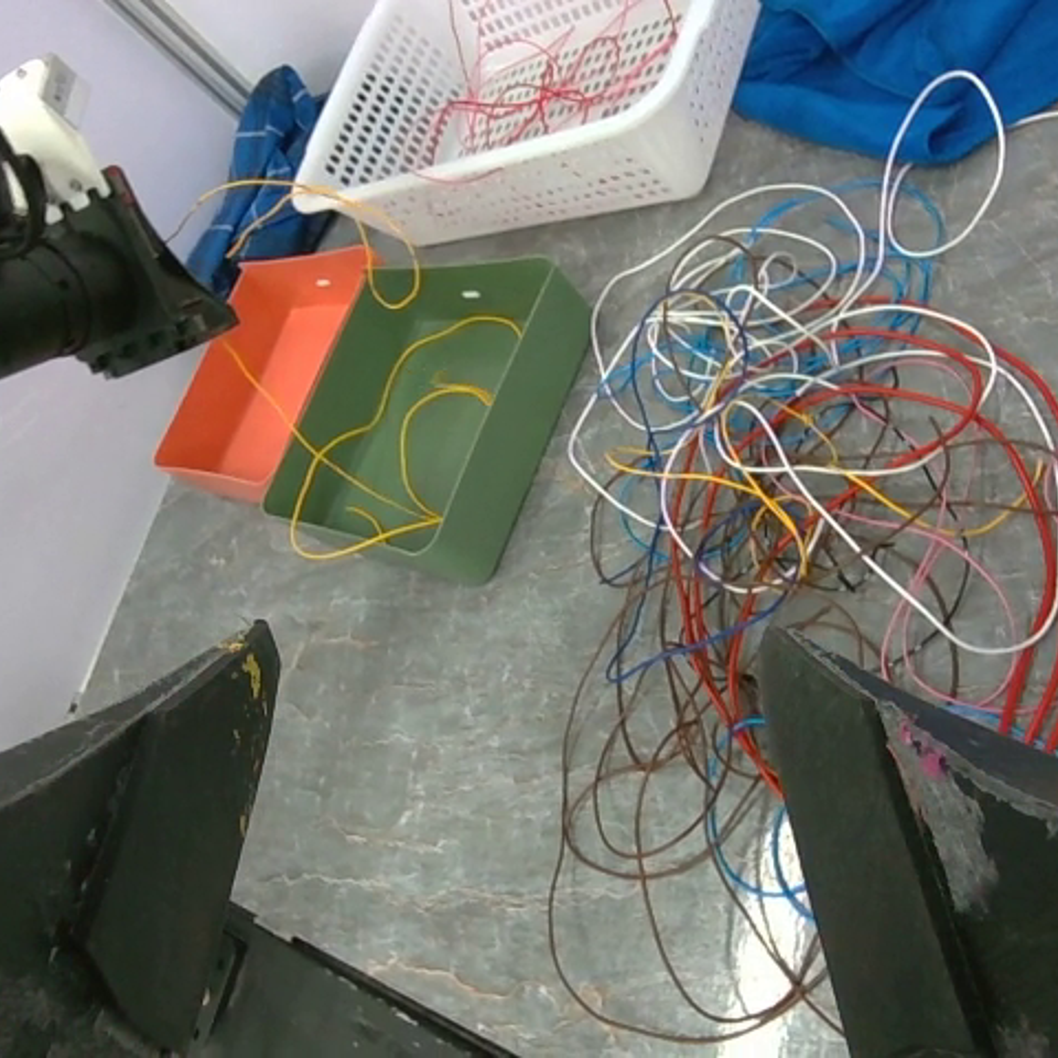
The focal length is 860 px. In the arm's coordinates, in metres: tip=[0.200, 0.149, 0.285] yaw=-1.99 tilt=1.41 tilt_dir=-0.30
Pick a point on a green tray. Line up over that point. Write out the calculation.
Green tray: at (474, 452)
Spot straight below the gripper: (909, 852)
Offset right in the image ≈ -0.177 m
Offset up in the image ≈ 0.228 m
Image right, in the arm's axes = (cos(yaw), sin(yaw)) = (cos(-1.99), sin(-1.99)) = (-0.407, -0.913)
Image up, in the arm's axes = (-sin(yaw), cos(yaw)) = (0.913, -0.407)
Move = offset right × image right + offset up × image up = -0.177 × (-0.407, -0.913) + 0.228 × (0.913, -0.407) = (0.280, 0.069) m
New position = tip + move = (0.200, 0.149) + (0.280, 0.069) = (0.480, 0.218) m
Distance to move = √(0.280² + 0.069²) = 0.288 m
Lined up to begin with (within 0.02 m)? 0.288 ≥ 0.02, so no
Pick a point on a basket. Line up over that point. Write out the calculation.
Basket: at (631, 137)
Spot straight below the gripper: (909, 852)
Offset right in the image ≈ -0.048 m
Offset up in the image ≈ 0.373 m
Image right, in the arm's axes = (cos(yaw), sin(yaw)) = (cos(-1.99), sin(-1.99)) = (-0.407, -0.913)
Image up, in the arm's axes = (-sin(yaw), cos(yaw)) = (0.913, -0.407)
Move = offset right × image right + offset up × image up = -0.048 × (-0.407, -0.913) + 0.373 × (0.913, -0.407) = (0.360, -0.108) m
New position = tip + move = (0.200, 0.149) + (0.360, -0.108) = (0.560, 0.041) m
Distance to move = √(0.360² + (-0.108)²) = 0.376 m
Lined up to begin with (within 0.02 m)? 0.376 ≥ 0.02, so no
